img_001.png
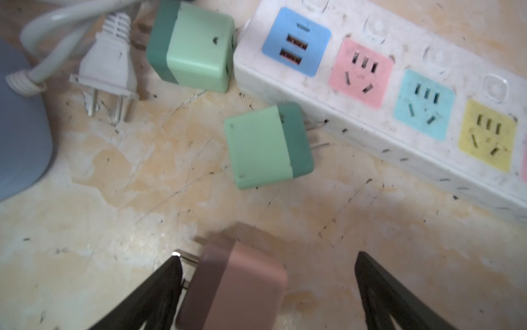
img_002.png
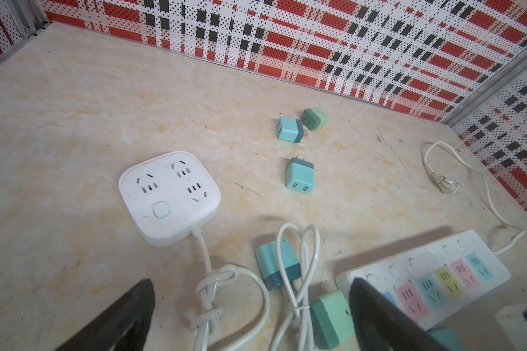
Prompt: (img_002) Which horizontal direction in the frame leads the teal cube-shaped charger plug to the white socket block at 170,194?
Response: left

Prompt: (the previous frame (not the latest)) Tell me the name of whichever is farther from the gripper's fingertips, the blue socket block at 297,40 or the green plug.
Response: blue socket block

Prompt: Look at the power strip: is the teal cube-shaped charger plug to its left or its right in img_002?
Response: left

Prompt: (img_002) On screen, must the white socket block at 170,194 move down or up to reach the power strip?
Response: down

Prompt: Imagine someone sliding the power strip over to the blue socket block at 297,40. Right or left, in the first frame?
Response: left

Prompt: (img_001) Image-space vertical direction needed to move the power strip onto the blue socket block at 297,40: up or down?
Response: up

